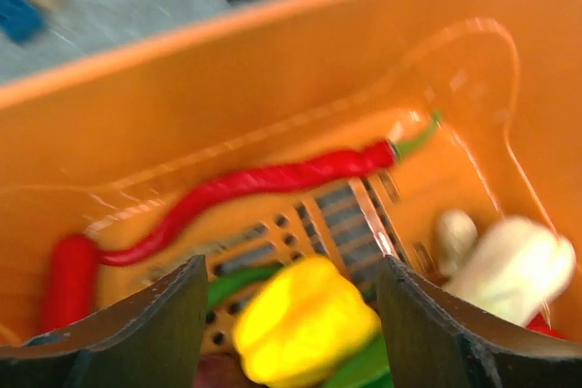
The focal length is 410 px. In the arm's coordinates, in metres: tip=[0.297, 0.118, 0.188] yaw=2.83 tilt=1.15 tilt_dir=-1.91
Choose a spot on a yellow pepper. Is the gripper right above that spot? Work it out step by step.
Yellow pepper: at (308, 321)
Going straight down, the gripper lands at: (280, 288)
Gap right in the image ≈ 0.016 m
Gap up in the image ≈ -0.020 m
Image right, in the arm's axes = (cos(yaw), sin(yaw)) = (cos(2.83), sin(2.83)) = (-0.952, 0.307)
Image up, in the arm's axes = (-sin(yaw), cos(yaw)) = (-0.307, -0.952)
Move = gap right * image right + gap up * image up = 0.016 * (-0.952, 0.307) + (-0.020) * (-0.307, -0.952) = (-0.009, 0.024) m
Target = tip + move = (0.297, 0.118) + (-0.009, 0.024) = (0.288, 0.142) m
Length of the move = sqrt((-0.009)^2 + 0.024^2) = 0.026 m
Lined up (within 0.02 m)? 0.026 >= 0.02, so no
